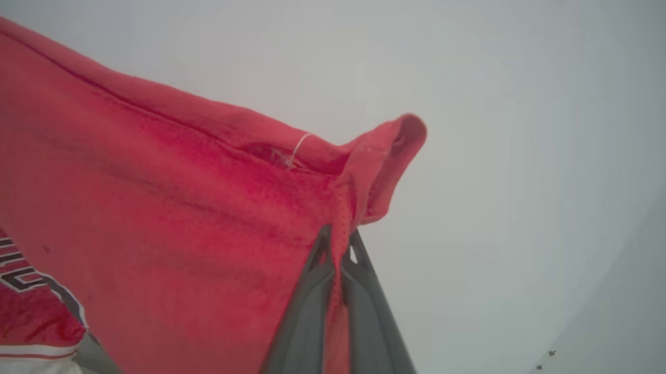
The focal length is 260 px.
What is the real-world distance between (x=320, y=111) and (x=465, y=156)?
0.196 m

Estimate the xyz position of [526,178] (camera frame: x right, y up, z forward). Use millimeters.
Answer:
(249, 9, 326)

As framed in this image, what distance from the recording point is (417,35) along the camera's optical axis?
0.313 meters

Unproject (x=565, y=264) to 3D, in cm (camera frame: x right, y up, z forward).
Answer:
(32.9, -11.1, 35.3)

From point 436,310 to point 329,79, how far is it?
13.68 inches

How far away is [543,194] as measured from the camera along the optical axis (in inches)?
13.00

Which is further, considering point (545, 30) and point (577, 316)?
point (577, 316)

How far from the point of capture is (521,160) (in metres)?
0.322

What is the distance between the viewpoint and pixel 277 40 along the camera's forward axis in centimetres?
31.6

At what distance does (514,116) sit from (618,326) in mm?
402

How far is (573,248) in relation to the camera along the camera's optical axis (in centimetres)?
34.8

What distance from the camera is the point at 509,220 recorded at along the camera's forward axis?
1.101ft

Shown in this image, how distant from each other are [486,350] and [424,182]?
0.923 feet

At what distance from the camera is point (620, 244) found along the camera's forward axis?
13.88 inches

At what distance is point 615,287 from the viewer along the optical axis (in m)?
0.371

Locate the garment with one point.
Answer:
[171,223]
